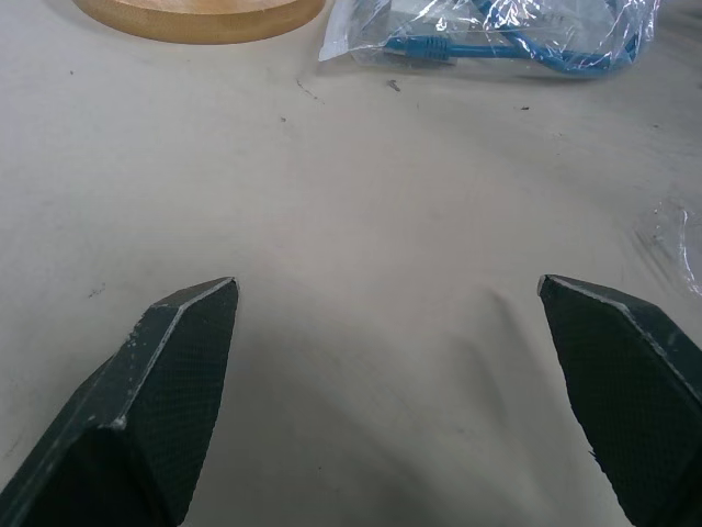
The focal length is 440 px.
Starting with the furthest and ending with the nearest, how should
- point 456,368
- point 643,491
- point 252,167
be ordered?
1. point 252,167
2. point 456,368
3. point 643,491

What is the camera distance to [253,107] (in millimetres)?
173

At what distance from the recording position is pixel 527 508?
0.297ft

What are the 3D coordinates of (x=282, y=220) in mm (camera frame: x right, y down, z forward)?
(-21, -14, 135)

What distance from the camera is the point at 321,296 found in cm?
11.9

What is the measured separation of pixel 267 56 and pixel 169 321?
167 mm

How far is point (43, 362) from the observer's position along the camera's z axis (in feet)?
0.331

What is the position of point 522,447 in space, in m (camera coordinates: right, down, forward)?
(0.039, 0.042, 0.098)

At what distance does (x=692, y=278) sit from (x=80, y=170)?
0.197 metres

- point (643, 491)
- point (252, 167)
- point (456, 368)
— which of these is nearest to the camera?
point (643, 491)

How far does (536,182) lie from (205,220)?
0.378ft

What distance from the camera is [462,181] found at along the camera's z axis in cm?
15.3

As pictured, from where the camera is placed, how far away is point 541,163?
0.164 m

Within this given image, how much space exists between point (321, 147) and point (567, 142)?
0.099 meters

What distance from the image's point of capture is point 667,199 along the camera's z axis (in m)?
0.153

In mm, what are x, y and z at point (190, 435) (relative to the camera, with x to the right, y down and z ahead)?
(-27, 29, 72)

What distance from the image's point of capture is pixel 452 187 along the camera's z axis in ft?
0.494

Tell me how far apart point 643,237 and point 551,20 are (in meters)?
0.118

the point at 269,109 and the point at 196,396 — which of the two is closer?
the point at 196,396

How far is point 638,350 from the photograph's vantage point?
0.224ft

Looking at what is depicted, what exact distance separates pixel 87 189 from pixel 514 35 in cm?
18.6

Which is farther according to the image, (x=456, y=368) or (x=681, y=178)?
(x=681, y=178)
